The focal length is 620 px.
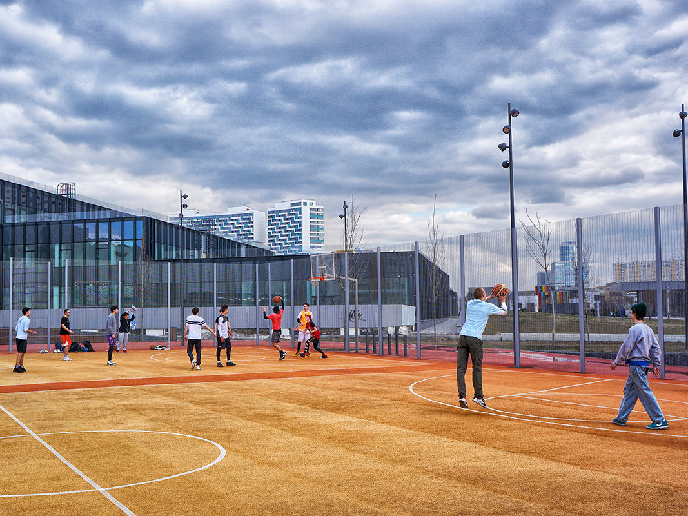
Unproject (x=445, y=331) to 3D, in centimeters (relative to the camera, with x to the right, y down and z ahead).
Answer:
(348, 250, 2119)

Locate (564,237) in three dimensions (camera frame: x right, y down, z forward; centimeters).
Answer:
(613, -58, 1720)

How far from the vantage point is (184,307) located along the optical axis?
102 feet

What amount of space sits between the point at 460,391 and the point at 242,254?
45174 millimetres

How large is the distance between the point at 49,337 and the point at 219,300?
7.87m

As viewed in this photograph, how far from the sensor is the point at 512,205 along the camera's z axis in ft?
64.8

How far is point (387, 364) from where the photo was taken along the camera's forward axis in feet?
65.4

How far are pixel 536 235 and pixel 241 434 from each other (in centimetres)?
1220

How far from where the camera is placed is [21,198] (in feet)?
180

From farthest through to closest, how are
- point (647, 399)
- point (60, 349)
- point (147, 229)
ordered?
point (147, 229), point (60, 349), point (647, 399)

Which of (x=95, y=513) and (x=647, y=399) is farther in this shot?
(x=647, y=399)

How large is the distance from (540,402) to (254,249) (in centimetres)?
5201

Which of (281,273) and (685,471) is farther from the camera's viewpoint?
(281,273)

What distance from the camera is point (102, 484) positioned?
5925 mm

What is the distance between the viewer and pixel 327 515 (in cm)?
497

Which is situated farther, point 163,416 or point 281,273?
point 281,273

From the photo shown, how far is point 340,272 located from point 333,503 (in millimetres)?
21497

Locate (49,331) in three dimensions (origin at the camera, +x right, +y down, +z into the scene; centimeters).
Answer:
(-1355, 337, 2879)

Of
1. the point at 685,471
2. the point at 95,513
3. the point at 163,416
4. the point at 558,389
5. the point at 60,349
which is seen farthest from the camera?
the point at 60,349

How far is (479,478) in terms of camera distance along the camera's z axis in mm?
5952

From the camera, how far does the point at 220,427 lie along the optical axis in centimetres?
879

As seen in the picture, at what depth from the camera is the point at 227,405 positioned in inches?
431

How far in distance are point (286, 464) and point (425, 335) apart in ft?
51.7
